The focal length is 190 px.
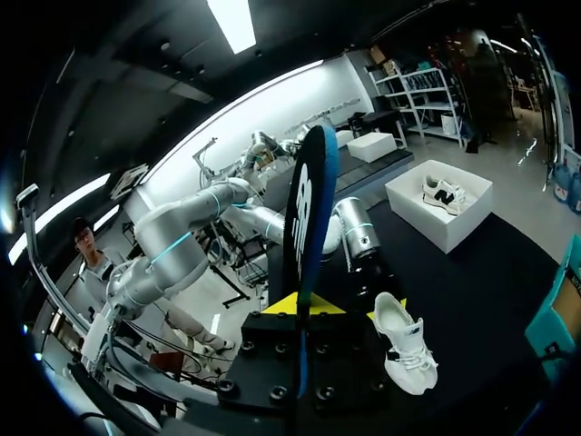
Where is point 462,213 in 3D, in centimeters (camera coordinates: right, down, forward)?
(47.3, -3.1, 42.5)

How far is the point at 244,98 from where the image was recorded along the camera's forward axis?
3.617m

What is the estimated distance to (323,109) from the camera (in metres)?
4.002

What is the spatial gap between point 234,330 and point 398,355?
1.888 meters

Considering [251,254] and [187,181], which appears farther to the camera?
[187,181]

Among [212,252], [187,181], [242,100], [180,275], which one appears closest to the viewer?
[180,275]

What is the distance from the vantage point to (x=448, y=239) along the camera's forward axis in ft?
1.531

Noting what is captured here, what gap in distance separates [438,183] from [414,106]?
3.629 metres

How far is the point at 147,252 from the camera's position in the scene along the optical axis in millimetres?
299

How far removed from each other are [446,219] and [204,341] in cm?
202.0

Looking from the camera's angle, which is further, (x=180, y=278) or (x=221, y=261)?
(x=221, y=261)

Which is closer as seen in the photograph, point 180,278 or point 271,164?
point 180,278

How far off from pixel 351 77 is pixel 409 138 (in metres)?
2.140

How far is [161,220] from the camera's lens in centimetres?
30.9

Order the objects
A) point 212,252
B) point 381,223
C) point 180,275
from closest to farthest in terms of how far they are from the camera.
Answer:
1. point 180,275
2. point 381,223
3. point 212,252

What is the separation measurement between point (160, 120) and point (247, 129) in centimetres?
238.3

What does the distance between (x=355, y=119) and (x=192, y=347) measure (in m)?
4.452

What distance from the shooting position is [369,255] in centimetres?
51.2

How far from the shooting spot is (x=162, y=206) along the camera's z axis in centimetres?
32.4

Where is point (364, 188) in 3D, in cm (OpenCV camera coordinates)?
(41.8, -24.4, 126.8)

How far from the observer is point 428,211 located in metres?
0.516

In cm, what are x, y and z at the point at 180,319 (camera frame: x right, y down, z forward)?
(-99.6, 76.8, 114.9)

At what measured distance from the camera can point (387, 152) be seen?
1389mm
